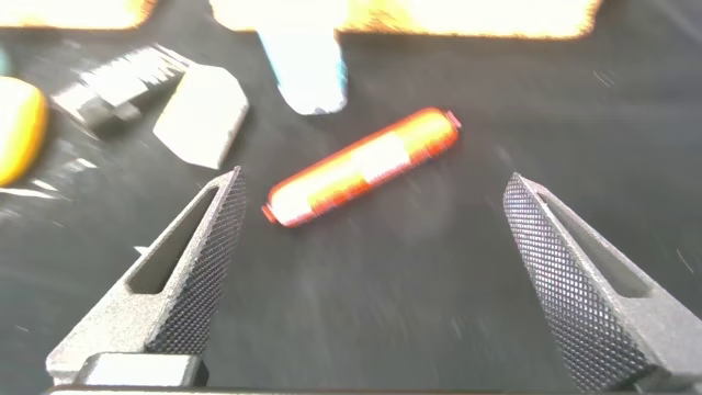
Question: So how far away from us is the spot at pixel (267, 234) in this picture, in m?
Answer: Somewhere near 0.302 m.

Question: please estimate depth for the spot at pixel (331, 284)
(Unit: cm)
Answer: The camera is 27.7 cm from the spot at pixel (331, 284).

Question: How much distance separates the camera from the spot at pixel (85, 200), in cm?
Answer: It's about 34.2 cm away.

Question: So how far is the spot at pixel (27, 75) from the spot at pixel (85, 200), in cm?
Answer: I'd say 22.3 cm.

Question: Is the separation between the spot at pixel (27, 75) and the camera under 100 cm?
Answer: yes

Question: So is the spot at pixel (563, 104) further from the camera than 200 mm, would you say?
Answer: yes

